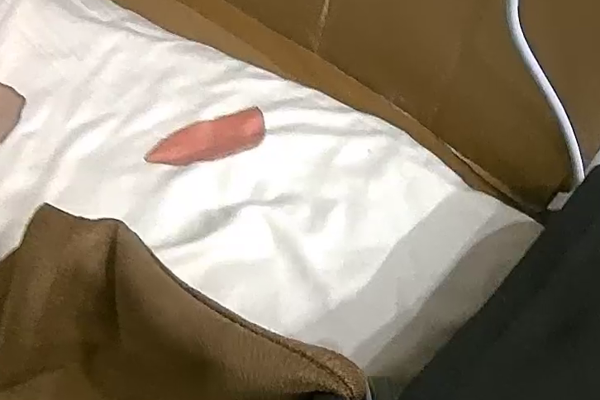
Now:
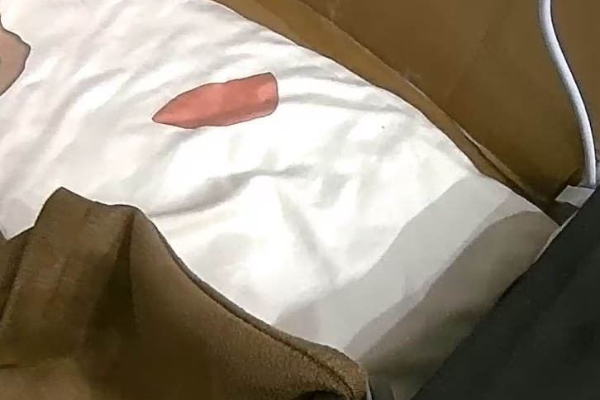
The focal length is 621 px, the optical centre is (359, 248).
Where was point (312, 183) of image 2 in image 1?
[301, 209]
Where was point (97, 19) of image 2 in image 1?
[87, 67]
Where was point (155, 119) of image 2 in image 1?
[147, 159]
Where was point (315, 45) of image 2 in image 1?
[299, 77]
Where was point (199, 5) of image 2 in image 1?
[185, 47]
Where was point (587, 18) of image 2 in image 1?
[557, 22]
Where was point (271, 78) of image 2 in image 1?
[257, 111]
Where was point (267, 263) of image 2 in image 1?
[261, 288]
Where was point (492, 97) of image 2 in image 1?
[476, 112]
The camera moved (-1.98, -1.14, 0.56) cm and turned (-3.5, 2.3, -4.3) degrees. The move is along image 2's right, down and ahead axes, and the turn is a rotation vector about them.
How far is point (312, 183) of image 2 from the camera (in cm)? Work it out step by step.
Match in image 1: (301, 209)
Lens distortion: small
Corrected for the turn = (301, 209) rotated by (3.5, -2.3, 4.3) degrees = (280, 165)
Disparity in x = 280 − 312 = -32 px
Pixels from centre = 280 − 359 = -79 px
Depth = (focal length × move right − pixels from centre × move ahead) ÷ disparity = (621 × (-1.98) − (-79) × 0.56) ÷ (-32) = (-1229.58 − (-44.24)) ÷ (-32) = -1185.34 ÷ (-32) = 37.0 cm
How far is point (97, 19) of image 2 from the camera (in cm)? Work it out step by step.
Match in image 1: (87, 67)
Lens distortion: too large to triangulate
Estimated depth ≈ 39.0 cm
